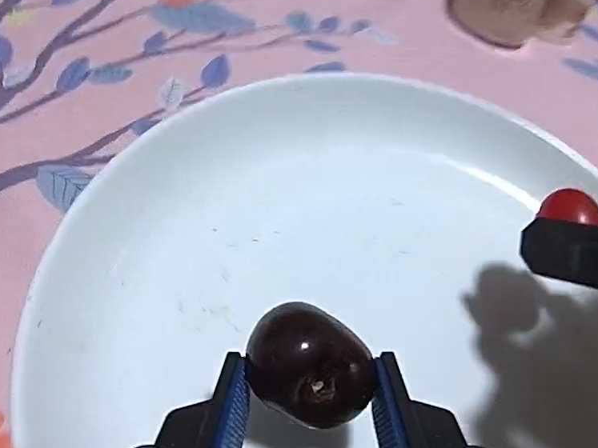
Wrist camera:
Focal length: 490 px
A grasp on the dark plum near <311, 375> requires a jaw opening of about 0.03m.
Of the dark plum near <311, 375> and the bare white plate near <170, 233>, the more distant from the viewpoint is the bare white plate.
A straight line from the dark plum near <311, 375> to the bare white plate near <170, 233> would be 0.08m long.
